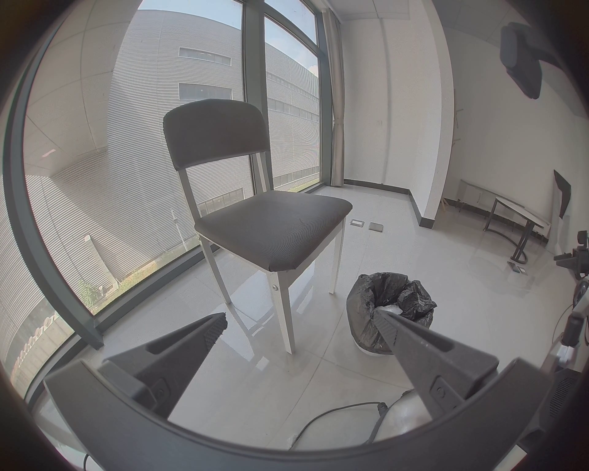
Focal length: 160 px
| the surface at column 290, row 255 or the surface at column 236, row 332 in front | the surface at column 290, row 255 |
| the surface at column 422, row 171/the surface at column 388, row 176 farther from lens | the surface at column 388, row 176 |
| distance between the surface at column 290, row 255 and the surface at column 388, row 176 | 266 cm |
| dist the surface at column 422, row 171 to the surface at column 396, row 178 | 78 cm |
